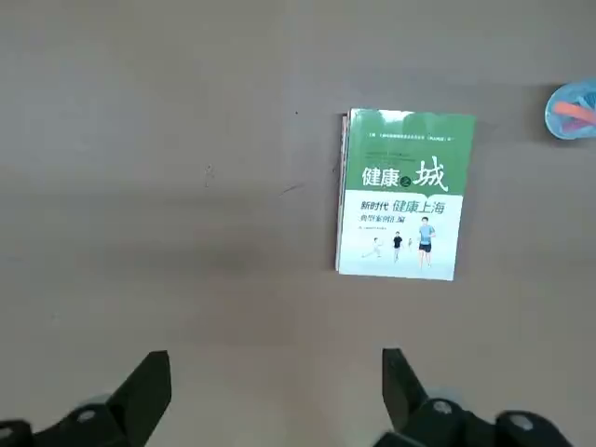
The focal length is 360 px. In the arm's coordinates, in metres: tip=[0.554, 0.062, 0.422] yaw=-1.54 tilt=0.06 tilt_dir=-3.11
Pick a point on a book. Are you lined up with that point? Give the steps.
Book: at (404, 158)
Spot straight below the gripper: (294, 212)
Error right in the picture: about 0.157 m
Error up in the picture: about 0.082 m
Picture right, in the arm's axes = (cos(yaw), sin(yaw)) = (cos(-1.54), sin(-1.54)) = (0.031, -1.000)
Picture up, in the arm's axes = (-sin(yaw), cos(yaw)) = (1.000, 0.031)
Move = error right * picture right + error up * picture up = 0.157 * (0.031, -1.000) + 0.082 * (1.000, 0.031) = (0.087, -0.154) m
Goal = tip + move = (0.554, 0.062) + (0.087, -0.154) = (0.641, -0.092) m
Length of the move = sqrt(0.087^2 + (-0.154)^2) = 0.177 m
Lined up (within 0.02 m)? 0.177 >= 0.02, so no
